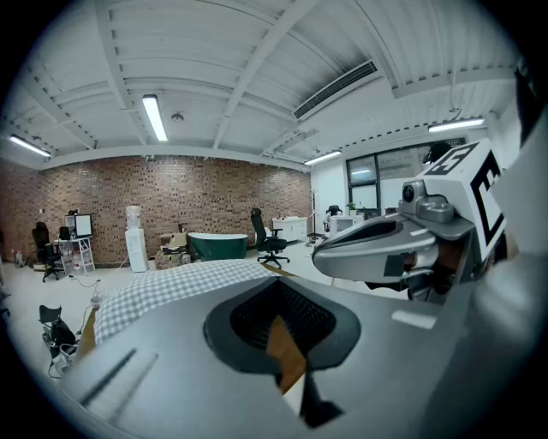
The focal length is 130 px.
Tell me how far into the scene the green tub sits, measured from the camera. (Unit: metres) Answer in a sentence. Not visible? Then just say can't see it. It's about 2.5 meters away.
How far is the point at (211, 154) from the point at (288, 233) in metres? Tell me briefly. Just about 3.4 meters.
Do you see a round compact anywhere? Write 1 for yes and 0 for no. 0
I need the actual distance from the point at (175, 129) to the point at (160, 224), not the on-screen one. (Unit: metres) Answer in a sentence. That's roughly 2.2 meters.
